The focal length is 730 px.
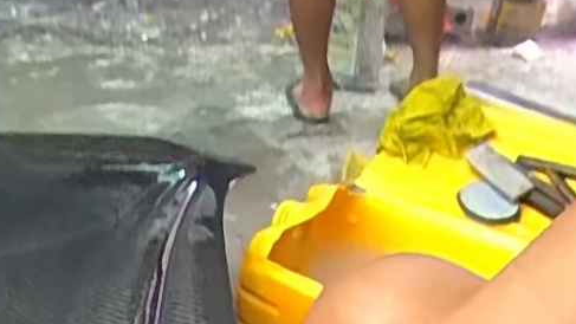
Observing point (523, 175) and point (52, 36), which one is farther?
point (52, 36)

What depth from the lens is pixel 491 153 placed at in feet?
3.28

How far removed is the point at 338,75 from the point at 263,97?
0.765 ft

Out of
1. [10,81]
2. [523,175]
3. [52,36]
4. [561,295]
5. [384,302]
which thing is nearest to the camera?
[561,295]

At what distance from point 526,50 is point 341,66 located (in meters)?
0.98

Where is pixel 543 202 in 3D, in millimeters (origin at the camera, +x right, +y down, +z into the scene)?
(332, 53, 956)

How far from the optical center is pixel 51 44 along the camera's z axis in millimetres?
2115

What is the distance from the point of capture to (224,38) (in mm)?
2784

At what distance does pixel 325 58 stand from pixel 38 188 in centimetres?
110.8

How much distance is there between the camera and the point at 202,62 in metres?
2.34

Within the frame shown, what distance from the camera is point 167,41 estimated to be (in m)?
2.70

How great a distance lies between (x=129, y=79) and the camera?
2.11m

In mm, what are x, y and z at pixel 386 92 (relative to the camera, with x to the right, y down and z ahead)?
(291, -205, 2186)

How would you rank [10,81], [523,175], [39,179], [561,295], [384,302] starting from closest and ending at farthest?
[561,295] → [384,302] → [523,175] → [39,179] → [10,81]

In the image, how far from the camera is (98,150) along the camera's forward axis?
1054 millimetres

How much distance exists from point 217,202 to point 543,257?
1.717 ft

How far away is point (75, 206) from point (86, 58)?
1.24 meters

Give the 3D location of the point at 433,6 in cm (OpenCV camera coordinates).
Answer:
(37.2, -39.8, 189.3)

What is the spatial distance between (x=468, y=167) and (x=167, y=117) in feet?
3.41

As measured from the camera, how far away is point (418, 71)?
1869 millimetres

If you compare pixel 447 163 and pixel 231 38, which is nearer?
pixel 447 163

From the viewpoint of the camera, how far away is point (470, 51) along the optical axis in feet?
8.82
